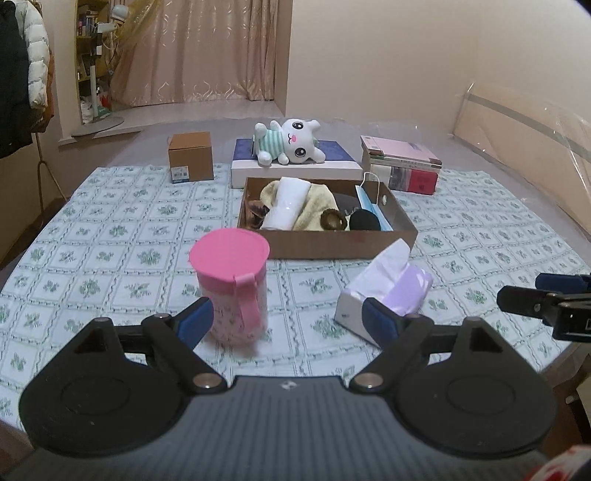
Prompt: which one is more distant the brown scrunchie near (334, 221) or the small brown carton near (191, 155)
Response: The small brown carton.

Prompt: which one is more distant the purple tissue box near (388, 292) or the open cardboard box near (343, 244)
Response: The open cardboard box.

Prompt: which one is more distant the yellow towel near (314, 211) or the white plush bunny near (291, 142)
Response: The white plush bunny.

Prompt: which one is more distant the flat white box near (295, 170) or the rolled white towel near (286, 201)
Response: The flat white box.

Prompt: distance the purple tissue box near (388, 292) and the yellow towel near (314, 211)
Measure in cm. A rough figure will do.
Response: 24 centimetres.

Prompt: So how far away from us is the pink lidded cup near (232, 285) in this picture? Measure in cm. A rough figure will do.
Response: 28 centimetres.

